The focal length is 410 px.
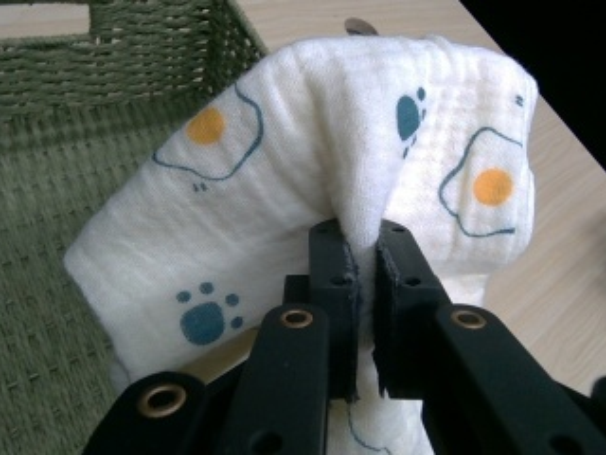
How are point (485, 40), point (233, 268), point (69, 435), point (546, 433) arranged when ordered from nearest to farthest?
point (546, 433) → point (233, 268) → point (69, 435) → point (485, 40)

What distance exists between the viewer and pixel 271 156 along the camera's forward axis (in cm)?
11.2

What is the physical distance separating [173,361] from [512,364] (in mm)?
100

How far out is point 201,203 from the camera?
0.118 metres

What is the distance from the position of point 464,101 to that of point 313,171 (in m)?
0.057

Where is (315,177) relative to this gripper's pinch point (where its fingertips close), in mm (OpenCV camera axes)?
(-11, -20, 3)

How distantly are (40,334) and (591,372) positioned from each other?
47.8cm

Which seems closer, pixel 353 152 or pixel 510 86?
pixel 353 152

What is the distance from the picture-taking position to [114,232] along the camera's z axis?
0.121 m

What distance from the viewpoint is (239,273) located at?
12.7 cm

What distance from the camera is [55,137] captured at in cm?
31.8

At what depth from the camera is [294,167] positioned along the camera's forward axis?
0.113 metres

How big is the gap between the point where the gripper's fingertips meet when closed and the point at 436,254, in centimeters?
3.3

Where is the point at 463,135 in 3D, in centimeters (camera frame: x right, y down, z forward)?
(5.2, -3.0, 13.0)

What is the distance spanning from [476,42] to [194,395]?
2.322 ft

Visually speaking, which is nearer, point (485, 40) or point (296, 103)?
point (296, 103)

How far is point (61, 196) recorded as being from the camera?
30.0 cm

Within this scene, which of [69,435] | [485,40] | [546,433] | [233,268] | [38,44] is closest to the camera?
[546,433]

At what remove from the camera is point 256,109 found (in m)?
0.111

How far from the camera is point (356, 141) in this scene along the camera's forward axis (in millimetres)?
102

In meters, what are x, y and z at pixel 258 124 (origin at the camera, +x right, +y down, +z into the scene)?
(-0.012, -0.028, 0.112)

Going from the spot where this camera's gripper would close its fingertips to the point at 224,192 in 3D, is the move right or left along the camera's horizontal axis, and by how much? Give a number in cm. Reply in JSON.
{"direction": "left", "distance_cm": 3.7}

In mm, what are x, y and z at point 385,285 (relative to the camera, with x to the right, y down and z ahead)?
(18, 12, 87)

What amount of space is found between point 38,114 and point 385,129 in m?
0.318

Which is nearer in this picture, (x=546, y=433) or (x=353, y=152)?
(x=546, y=433)

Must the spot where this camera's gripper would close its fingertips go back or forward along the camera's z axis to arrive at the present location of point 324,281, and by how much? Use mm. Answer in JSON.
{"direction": "back", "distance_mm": 30}
